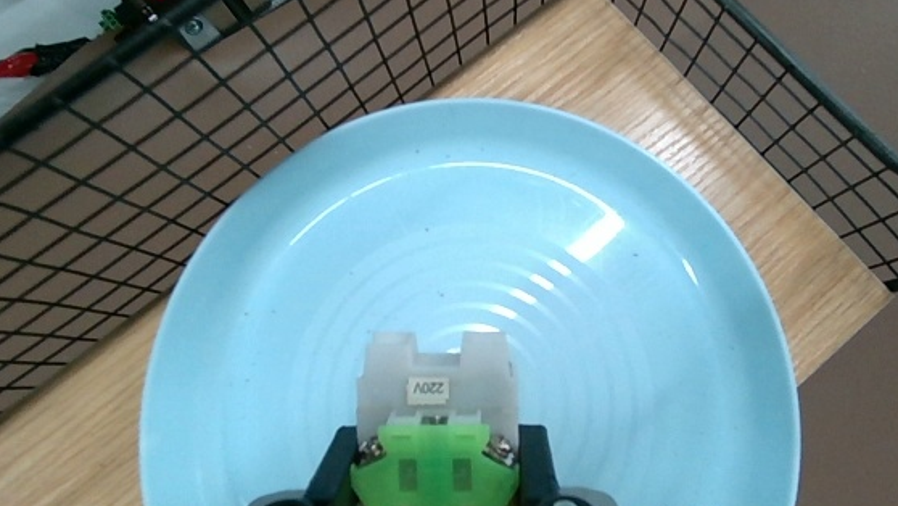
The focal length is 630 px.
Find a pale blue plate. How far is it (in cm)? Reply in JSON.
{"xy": [435, 219], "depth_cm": 20.4}
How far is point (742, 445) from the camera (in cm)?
18.5
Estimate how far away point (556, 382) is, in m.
0.196
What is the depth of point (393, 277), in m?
0.202
